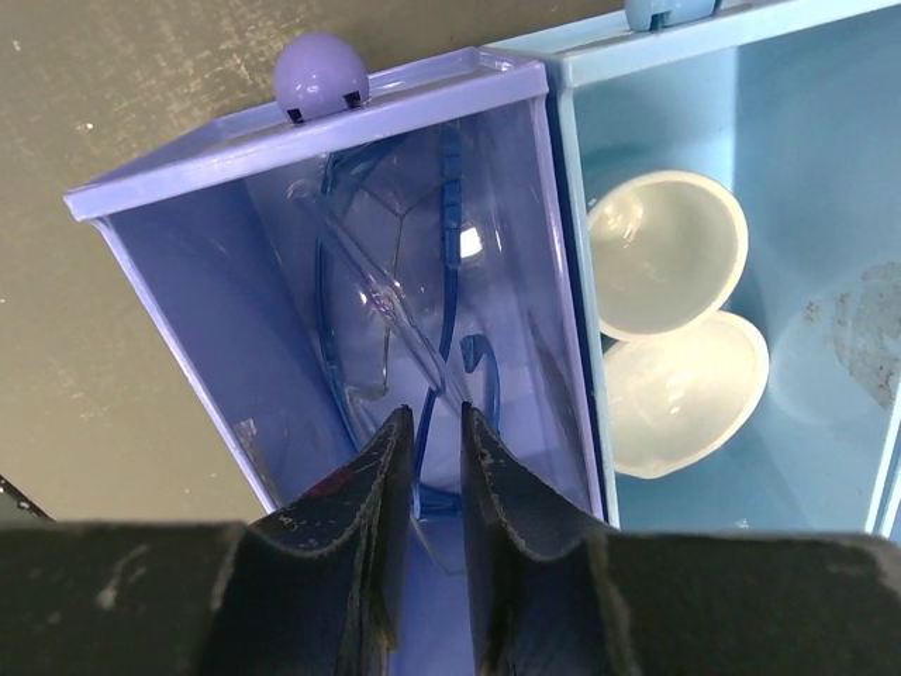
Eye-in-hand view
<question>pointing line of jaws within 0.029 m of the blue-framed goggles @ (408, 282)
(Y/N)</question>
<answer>Y.</answer>
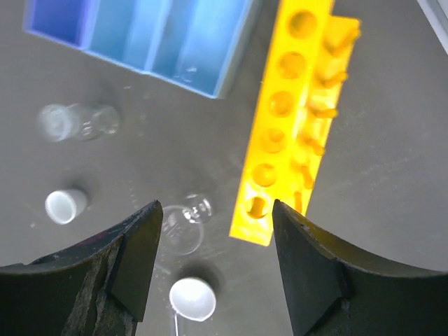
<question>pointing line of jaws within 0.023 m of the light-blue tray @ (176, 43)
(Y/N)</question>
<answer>N.</answer>
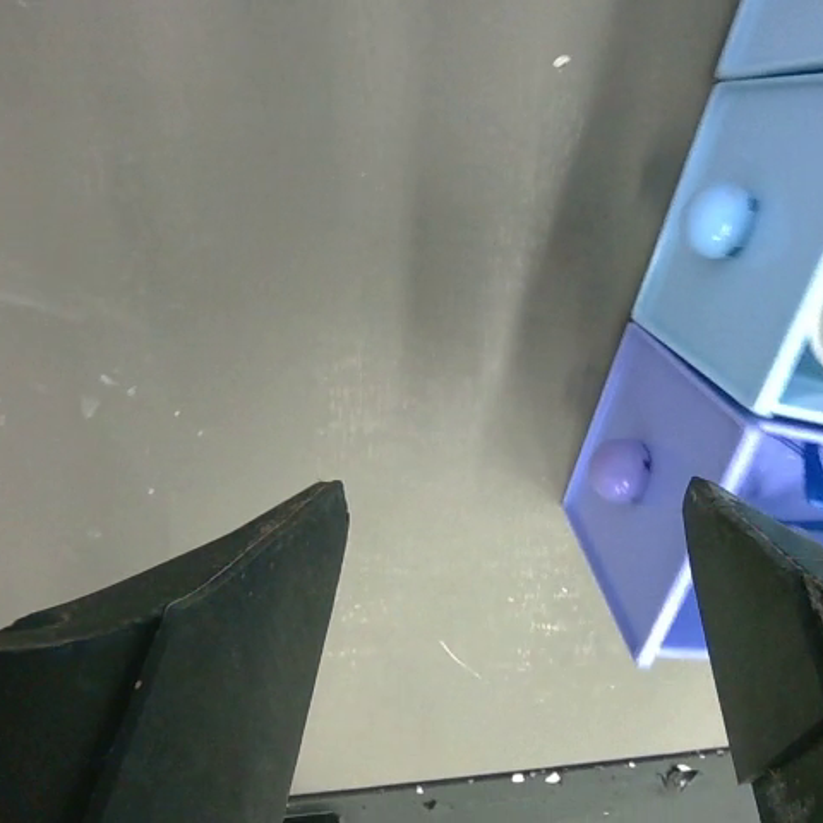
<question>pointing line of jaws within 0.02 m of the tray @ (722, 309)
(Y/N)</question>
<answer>N.</answer>
